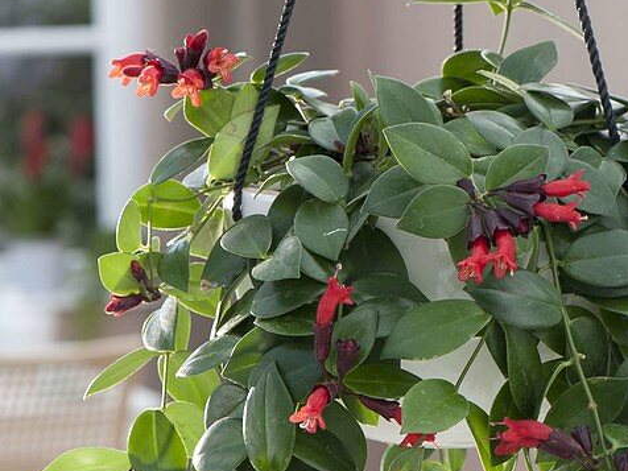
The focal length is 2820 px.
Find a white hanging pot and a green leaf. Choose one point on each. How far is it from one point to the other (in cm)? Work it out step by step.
White hanging pot: at (450, 364), depth ≈ 158.3 cm
Green leaf: at (269, 424), depth ≈ 148.3 cm
Gap in the image plane ≈ 10.2 cm
Depth gap = 158.3 - 148.3 = 10.0 cm
Straight-line distance = √(gap in the image plane² + depth gap²) = √(10.2² + 10.0²) = 14.3 cm
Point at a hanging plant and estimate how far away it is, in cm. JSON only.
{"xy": [487, 380], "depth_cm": 159.7}
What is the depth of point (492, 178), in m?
1.483
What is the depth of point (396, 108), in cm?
151.0
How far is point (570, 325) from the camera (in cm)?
153.2
